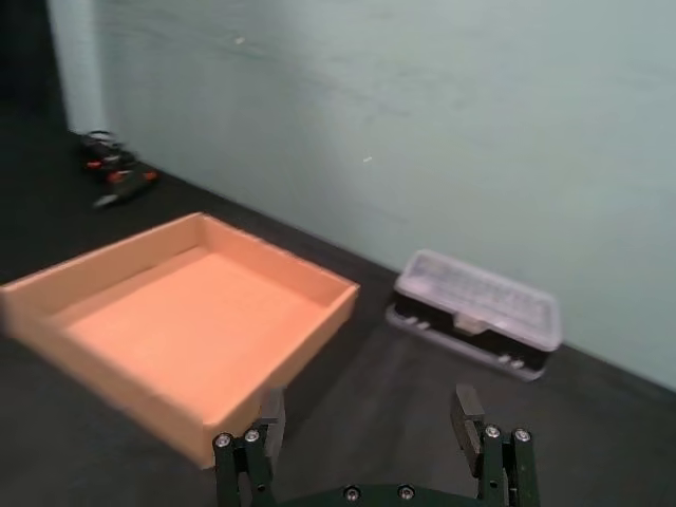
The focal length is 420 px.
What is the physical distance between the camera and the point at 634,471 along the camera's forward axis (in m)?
0.33

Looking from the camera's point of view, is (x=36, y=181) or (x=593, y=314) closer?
(x=36, y=181)

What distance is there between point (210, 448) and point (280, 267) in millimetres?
211

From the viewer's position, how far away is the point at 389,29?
67.7 cm

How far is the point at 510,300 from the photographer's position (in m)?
0.42

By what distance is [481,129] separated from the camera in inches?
26.30

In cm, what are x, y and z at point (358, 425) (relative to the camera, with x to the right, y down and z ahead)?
(1.6, 12.8, 31.2)

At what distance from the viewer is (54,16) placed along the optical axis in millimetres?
966

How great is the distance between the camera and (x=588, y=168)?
24.28 inches

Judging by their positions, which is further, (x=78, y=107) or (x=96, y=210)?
(x=78, y=107)

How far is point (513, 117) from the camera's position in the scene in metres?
0.64

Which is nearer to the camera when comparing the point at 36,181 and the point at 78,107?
the point at 36,181

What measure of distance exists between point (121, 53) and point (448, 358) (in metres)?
1.01

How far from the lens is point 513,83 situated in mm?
622

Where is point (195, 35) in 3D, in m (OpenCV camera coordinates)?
(-0.293, -0.455, 0.857)

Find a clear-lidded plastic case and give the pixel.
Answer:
(475, 311)

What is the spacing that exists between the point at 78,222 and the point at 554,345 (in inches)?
20.24

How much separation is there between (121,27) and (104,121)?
25.3 cm
